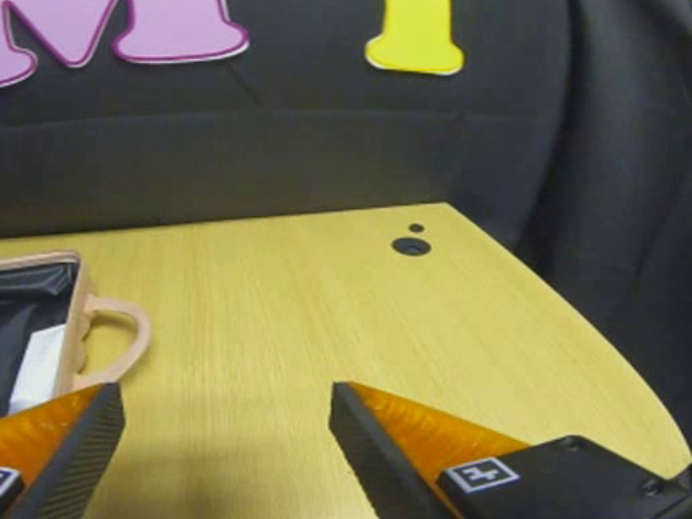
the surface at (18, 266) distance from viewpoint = 345 mm
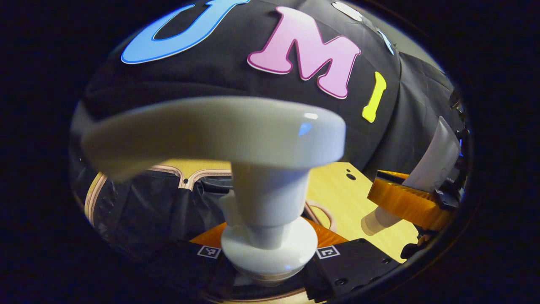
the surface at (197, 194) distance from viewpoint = 240 mm
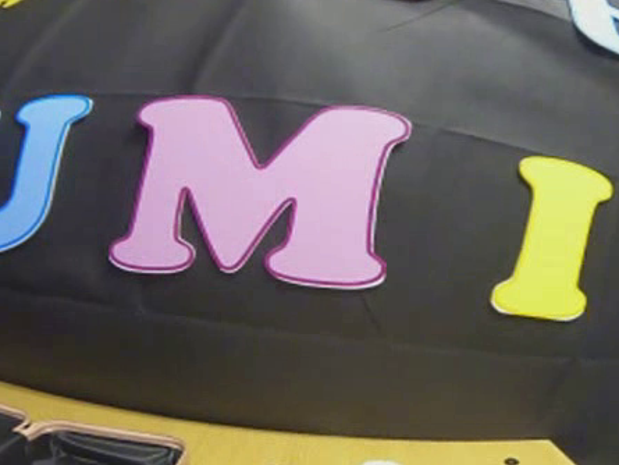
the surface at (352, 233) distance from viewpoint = 526 mm
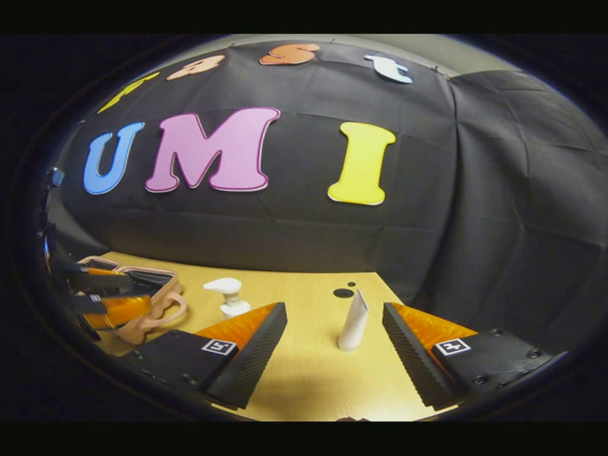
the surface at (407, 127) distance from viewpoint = 424 mm
